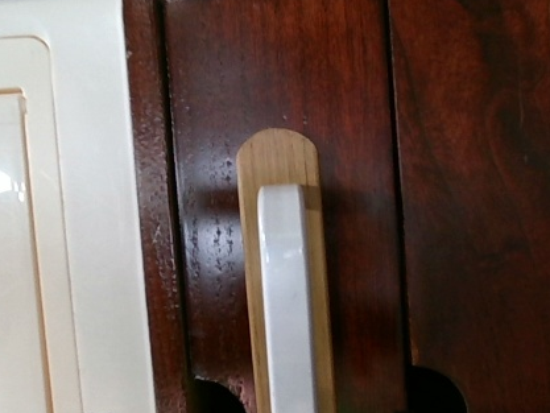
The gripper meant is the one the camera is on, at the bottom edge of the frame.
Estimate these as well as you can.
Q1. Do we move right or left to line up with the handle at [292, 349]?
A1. right

